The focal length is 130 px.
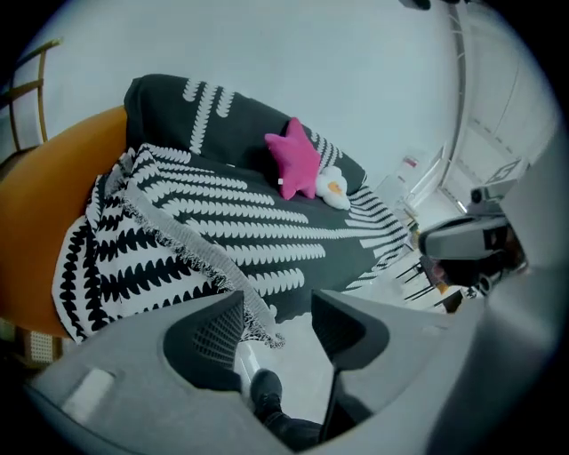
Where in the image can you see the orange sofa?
[44, 204]

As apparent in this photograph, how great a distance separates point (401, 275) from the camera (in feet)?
4.895

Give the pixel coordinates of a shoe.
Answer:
(265, 387)

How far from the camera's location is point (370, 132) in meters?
0.799

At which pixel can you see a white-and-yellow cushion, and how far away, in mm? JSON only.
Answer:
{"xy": [334, 187], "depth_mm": 794}

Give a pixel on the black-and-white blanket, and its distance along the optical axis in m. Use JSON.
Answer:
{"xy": [221, 222], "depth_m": 0.295}

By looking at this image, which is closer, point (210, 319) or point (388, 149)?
point (210, 319)

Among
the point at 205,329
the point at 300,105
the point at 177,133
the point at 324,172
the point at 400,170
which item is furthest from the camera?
the point at 400,170

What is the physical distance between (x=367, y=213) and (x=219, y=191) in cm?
112.8

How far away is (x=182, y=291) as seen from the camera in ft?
0.556

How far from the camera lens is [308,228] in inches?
17.83

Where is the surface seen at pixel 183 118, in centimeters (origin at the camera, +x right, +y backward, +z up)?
(-34.7, -32.5, 36.7)

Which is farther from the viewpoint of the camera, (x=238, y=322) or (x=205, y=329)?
(x=238, y=322)

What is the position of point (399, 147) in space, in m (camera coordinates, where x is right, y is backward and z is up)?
(1.232, -1.055, 0.822)

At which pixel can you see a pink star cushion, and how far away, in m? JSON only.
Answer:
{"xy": [298, 162], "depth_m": 0.501}

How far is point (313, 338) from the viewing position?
1.839 feet

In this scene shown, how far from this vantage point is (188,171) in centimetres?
36.2

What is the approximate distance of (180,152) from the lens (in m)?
0.373

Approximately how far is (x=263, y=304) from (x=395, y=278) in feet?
7.110

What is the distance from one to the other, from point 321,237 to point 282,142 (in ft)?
1.242

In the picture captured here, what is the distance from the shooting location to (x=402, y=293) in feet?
4.626

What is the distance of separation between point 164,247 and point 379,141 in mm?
1454
